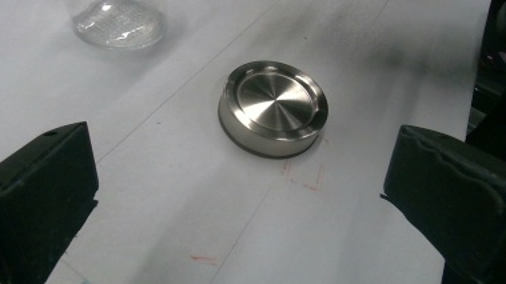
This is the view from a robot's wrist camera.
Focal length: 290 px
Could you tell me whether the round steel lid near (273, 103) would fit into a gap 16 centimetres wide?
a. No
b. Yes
b.
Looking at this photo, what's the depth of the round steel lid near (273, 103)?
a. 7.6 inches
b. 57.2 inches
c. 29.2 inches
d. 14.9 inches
a.
